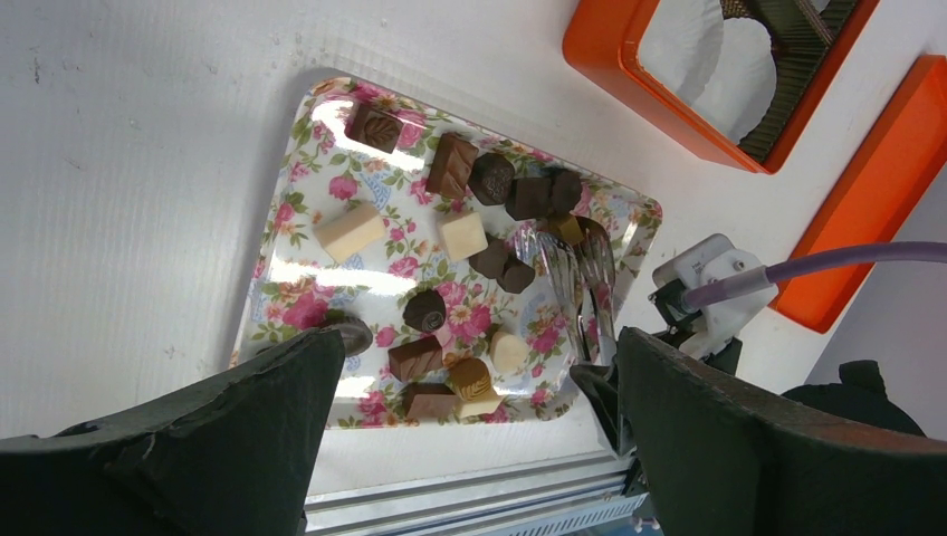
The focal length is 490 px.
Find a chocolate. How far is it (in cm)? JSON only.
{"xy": [455, 155], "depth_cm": 28.3}
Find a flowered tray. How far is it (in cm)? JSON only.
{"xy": [336, 173], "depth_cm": 26.7}
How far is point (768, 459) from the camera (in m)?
0.070
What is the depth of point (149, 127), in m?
0.218
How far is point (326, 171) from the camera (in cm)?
26.4
